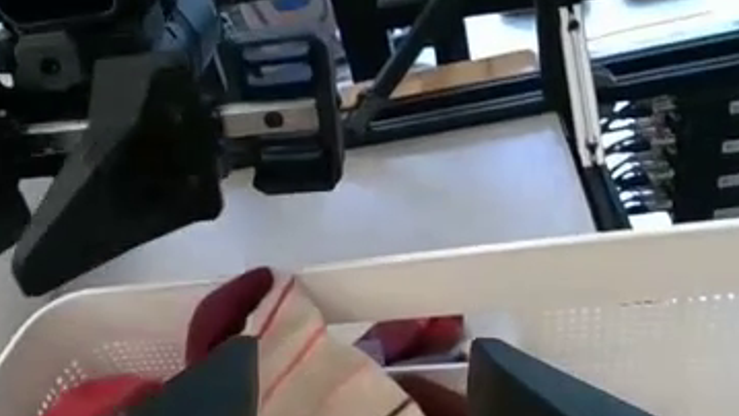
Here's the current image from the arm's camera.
What's the depth of the point at (272,60) in this frame? Round it.
Answer:
~22cm
Determine whether the point at (169,219) is located at a distance greater than 9.7cm from the camera. (yes/no)
Answer:
yes
how far between the point at (169,219) and the point at (507,375)
Round it.
Answer:
~15cm
For this image, determine the depth of the point at (338,412). Round it.
Answer:
~23cm
Of the point at (97,392) and the point at (507,375), which has the smaller depth?
Answer:
the point at (507,375)
Depth estimate for the point at (112,62), please. Round it.
Answer:
~19cm
